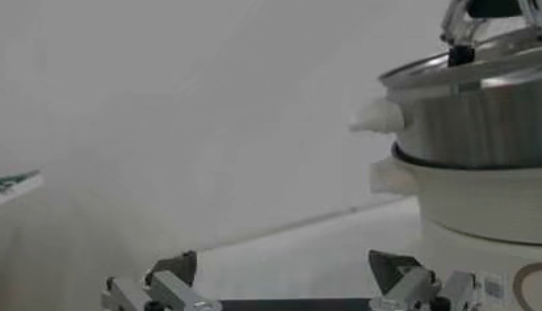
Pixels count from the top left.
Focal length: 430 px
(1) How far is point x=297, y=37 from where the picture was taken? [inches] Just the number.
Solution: 26.9
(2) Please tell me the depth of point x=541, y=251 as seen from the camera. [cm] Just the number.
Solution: 29.1
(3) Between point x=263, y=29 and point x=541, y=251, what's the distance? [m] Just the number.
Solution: 0.512
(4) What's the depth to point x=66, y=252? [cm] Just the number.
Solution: 78.7
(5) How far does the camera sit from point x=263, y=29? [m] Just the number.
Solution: 0.686
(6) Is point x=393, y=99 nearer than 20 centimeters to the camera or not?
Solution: no
